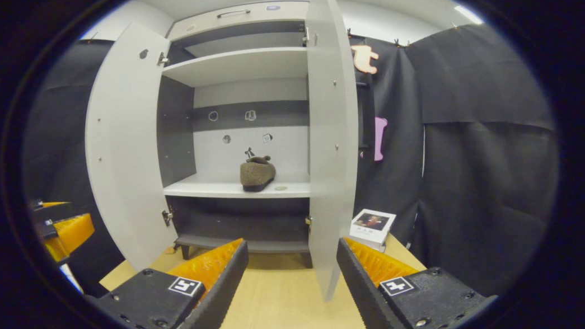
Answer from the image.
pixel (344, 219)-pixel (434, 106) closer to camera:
pixel (344, 219)
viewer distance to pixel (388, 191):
97 cm
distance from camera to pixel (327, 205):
29 cm
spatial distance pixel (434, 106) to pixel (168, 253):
161 cm
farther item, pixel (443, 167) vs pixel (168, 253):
pixel (443, 167)
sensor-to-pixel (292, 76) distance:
65 cm
